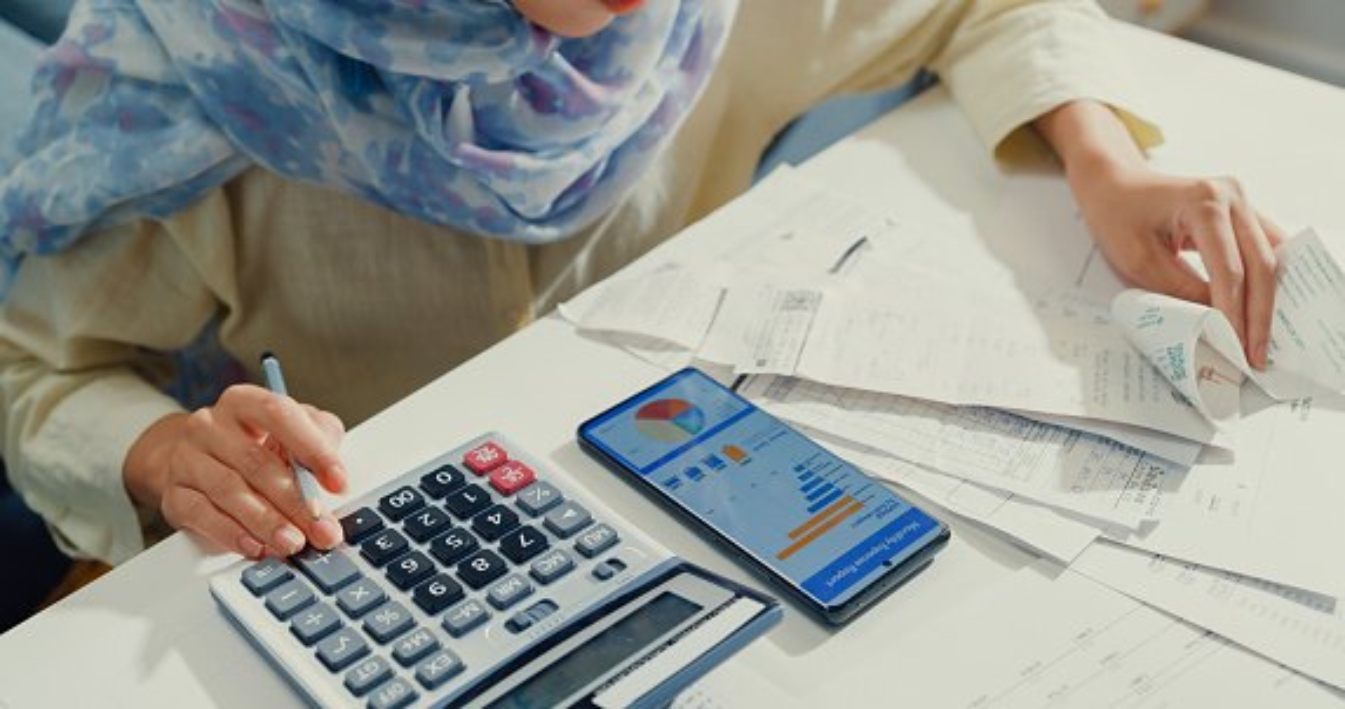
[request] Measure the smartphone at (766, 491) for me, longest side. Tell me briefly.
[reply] 148 mm end to end.
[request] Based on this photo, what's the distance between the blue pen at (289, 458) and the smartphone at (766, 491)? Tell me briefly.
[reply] approx 211 mm
